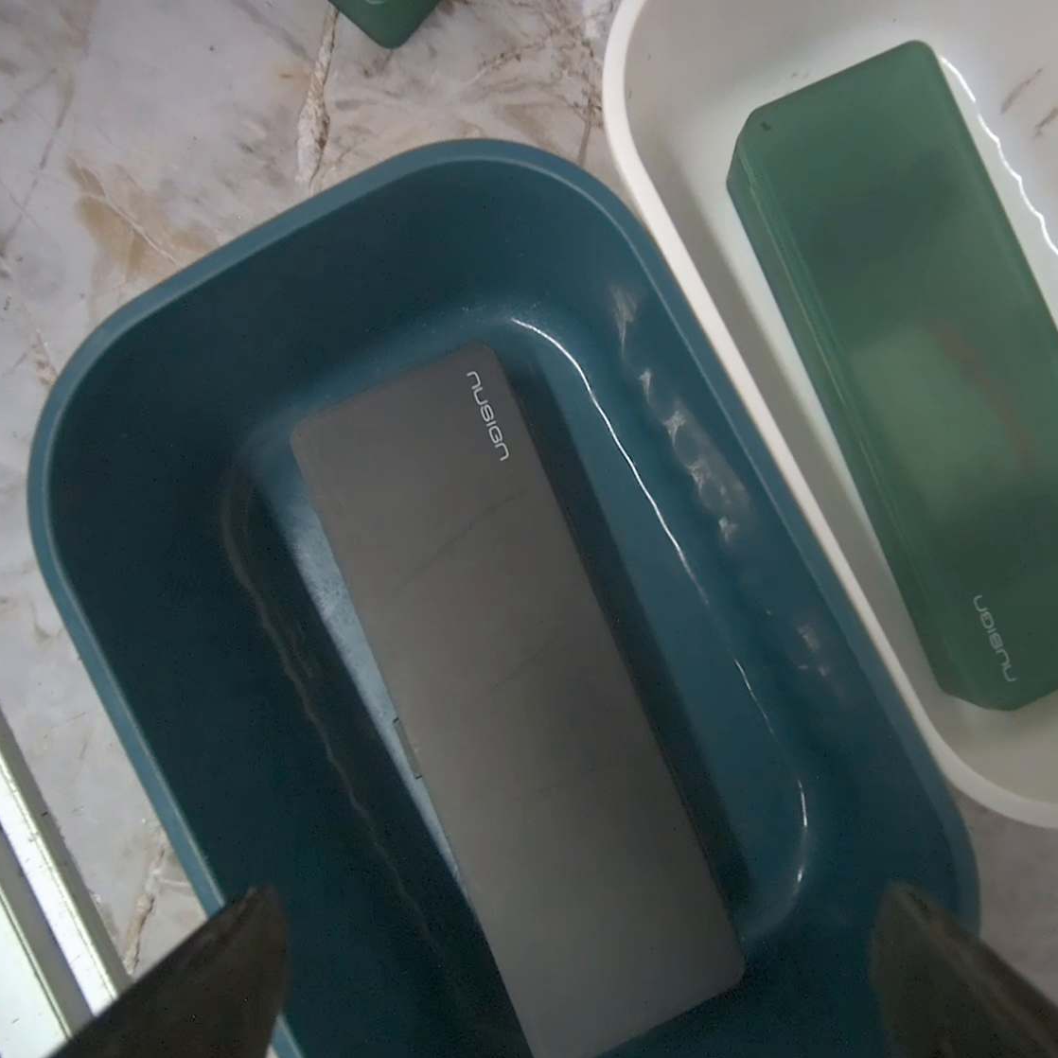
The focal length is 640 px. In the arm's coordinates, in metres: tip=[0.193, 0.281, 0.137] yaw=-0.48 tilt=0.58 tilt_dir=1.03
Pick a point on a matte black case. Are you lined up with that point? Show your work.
Matte black case: pixel (525, 709)
Where the gripper would land: (573, 784)
Gap right in the image ≈ -0.014 m
Gap up in the image ≈ 0.021 m
Image right, in the arm's axes = (cos(yaw), sin(yaw)) = (cos(-0.48), sin(-0.48)) = (0.887, -0.462)
Image up, in the arm's axes = (-sin(yaw), cos(yaw)) = (0.462, 0.887)
Move = gap right * image right + gap up * image up = -0.014 * (0.887, -0.462) + 0.021 * (0.462, 0.887) = (-0.003, 0.025) m
New position = tip + move = (0.193, 0.281) + (-0.003, 0.025) = (0.190, 0.306) m
Length of the move = sqrt((-0.003)^2 + 0.025^2) = 0.025 m
Lined up (within 0.02 m)? 0.025 >= 0.02, so no
